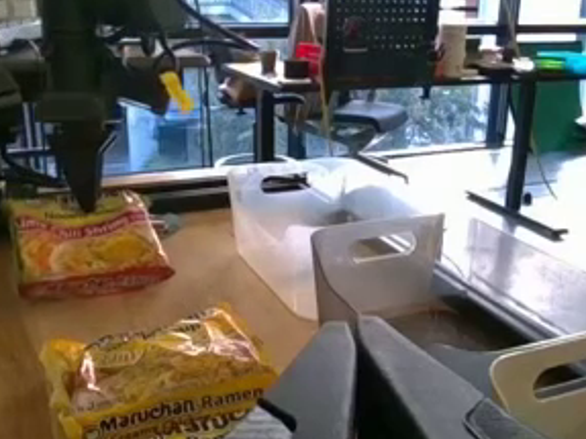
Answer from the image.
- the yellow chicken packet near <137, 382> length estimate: 126 millimeters
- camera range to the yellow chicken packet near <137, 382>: 384 millimeters
